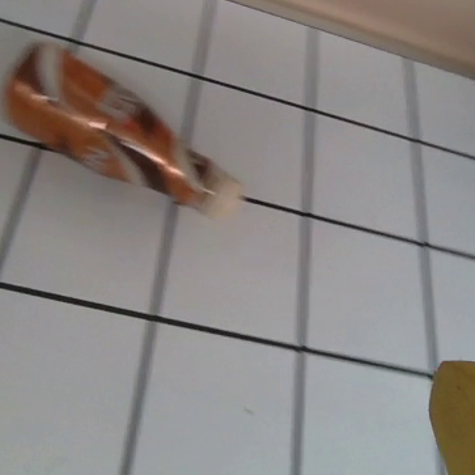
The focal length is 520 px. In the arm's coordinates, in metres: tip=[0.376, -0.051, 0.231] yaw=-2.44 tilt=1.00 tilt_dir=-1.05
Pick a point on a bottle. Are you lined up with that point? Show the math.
Bottle: at (114, 141)
Spot straight below the gripper: (87, 451)
Offset right in the image ≈ -0.006 m (measured in the arm's xy plane; from this camera angle, the point appears right of the landing spot)
Offset up in the image ≈ 0.168 m
Image right, in the arm's axes = (cos(yaw), sin(yaw)) = (cos(-2.44), sin(-2.44)) = (-0.764, -0.645)
Image up, in the arm's axes = (-sin(yaw), cos(yaw)) = (0.645, -0.764)
Move = offset right × image right + offset up × image up = -0.006 × (-0.764, -0.645) + 0.168 × (0.645, -0.764) = (0.113, -0.124) m
New position = tip + move = (0.376, -0.051) + (0.113, -0.124) = (0.489, -0.175) m
Length of the move = √(0.113² + (-0.124)²) = 0.168 m
Lined up (within 0.02 m)? 0.168 ≥ 0.02, so no
